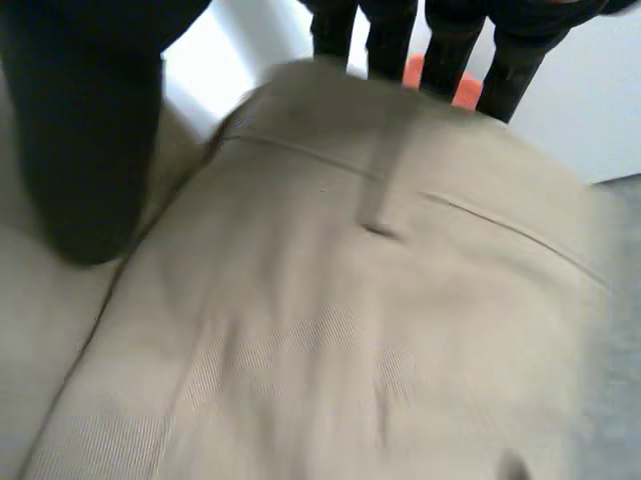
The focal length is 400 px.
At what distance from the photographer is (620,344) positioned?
59.9cm

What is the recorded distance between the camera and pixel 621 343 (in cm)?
59.9

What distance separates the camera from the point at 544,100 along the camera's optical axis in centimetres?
71.2

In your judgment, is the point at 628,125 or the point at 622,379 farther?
the point at 628,125

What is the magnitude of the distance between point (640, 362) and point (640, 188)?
0.362m

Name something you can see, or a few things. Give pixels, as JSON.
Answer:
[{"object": "shorts", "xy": [352, 301]}]

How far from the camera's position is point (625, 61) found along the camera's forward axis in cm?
63.7

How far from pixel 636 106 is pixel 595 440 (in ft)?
1.824

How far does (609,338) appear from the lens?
61.1 centimetres

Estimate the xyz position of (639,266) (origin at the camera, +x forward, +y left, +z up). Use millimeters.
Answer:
(659, -544, -50)

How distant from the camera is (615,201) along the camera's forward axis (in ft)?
2.490

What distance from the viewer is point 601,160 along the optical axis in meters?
0.759

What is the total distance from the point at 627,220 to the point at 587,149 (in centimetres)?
15.1

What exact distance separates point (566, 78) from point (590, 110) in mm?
78

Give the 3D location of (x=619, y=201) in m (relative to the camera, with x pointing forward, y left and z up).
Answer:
(0.756, -0.585, 0.068)

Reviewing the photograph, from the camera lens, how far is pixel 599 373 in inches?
23.16
